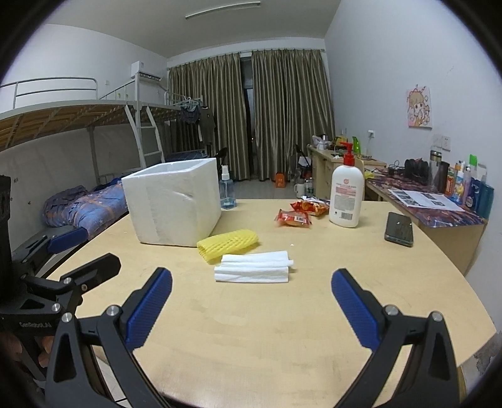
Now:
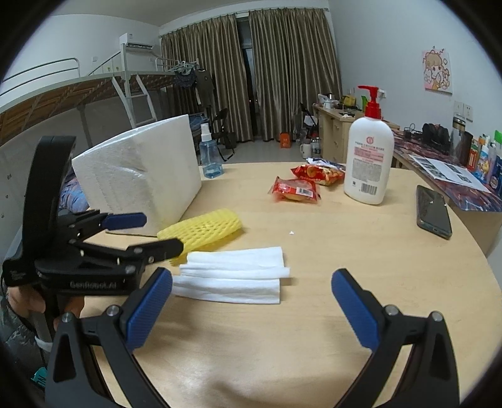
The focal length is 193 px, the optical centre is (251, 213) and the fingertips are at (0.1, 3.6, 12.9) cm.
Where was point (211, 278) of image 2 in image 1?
[242, 267]
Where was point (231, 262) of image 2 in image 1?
[255, 258]
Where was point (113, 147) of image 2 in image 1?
[171, 176]
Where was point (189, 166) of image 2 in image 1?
[215, 197]
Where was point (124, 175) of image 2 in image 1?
[176, 198]
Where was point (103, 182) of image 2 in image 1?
[156, 201]
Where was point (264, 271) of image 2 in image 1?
[277, 262]
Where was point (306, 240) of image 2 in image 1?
[302, 249]
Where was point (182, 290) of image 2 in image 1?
[221, 276]
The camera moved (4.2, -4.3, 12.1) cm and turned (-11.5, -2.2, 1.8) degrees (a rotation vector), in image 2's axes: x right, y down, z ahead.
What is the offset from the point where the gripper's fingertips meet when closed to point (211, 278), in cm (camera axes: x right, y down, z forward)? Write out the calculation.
Match in image 1: (242, 267)
Lens distortion: small
Corrected for the turn = (242, 267) rotated by (11.5, 2.2, -1.8) degrees = (251, 227)
Parallax in y = 227 − 278 = -51 px
Pixels from centre = 227 − 213 = 14 px
Depth = (focal length × move down − pixels from centre × move ahead) / parallax = (193 × (-4.3) − 14 × 12.1) / (-51) = (-829.9 − 169.4) / (-51) = -999.3 / (-51) = 19.6 cm
Right of the camera ≈ -4.3 cm
Down from the camera ≈ 6.9 cm
From the fingertips = (right, down, depth) − fingertips = (-4.3, 6.9, 19.6) − (0.1, 3.6, 12.9) = (-4.4, 3.3, 6.7) cm
Between the fingers? no
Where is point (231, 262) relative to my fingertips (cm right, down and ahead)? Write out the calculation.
Match in image 1: (255, 258)
Lens distortion: small
Corrected for the turn = (255, 258) rotated by (11.5, 2.2, -1.8) degrees = (263, 218)
Parallax in y = 218 − 262 = -44 px
Pixels from centre = 218 − 213 = 5 px
Depth = (focal length × move down − pixels from centre × move ahead) / parallax = (193 × (-4.3) − 5 × 12.1) / (-44) = (-829.9 − 60.5) / (-44) = -890.4 / (-44) = 20.2 cm
Right of the camera = (x − centre x) × depth / focal length = (231 − 251) × 20.2 / 193 = -2.1 cm
Down from the camera = (y − centre y) × depth / focal length = (262 − 213) × 20.2 / 193 = 5.1 cm
From the fingertips = (right, down, depth) − fingertips = (-2.1, 5.1, 20.2) − (0.1, 3.6, 12.9) = (-2.2, 1.5, 7.3) cm
Between the fingers? no
